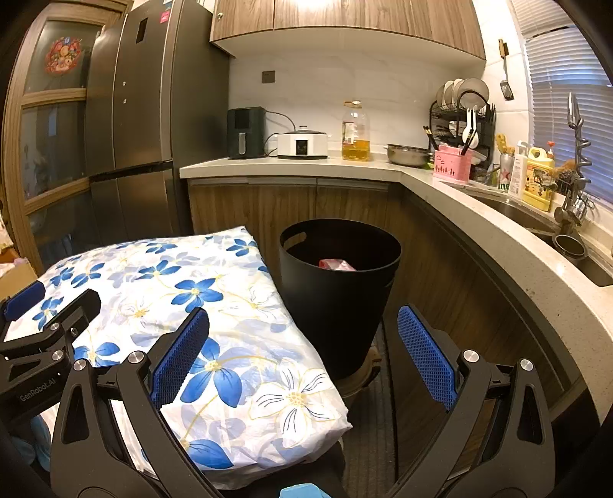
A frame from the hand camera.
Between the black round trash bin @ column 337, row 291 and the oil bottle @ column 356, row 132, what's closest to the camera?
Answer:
The black round trash bin.
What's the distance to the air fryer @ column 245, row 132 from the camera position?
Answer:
114.2 centimeters.
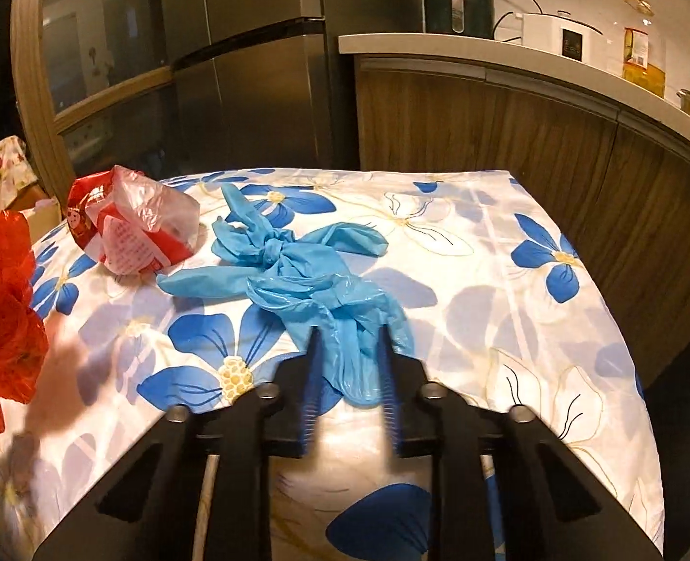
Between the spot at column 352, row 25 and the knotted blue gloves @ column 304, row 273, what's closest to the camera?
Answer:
The knotted blue gloves @ column 304, row 273.
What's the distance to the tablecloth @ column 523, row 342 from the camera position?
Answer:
13.5 centimeters.
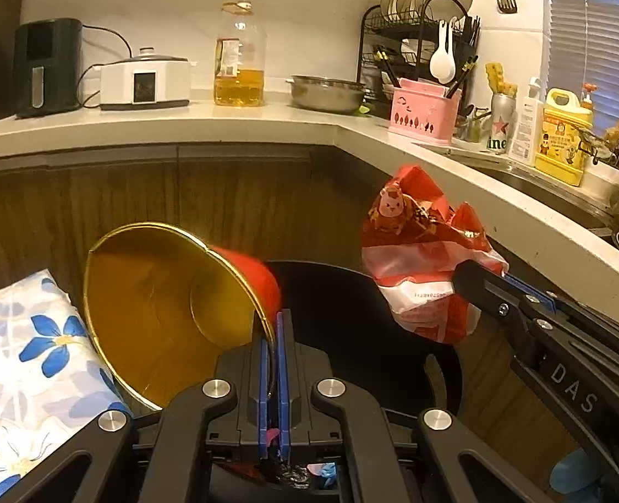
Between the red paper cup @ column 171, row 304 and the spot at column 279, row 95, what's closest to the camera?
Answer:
The red paper cup @ column 171, row 304.
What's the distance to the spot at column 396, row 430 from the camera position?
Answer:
7.3 centimeters.
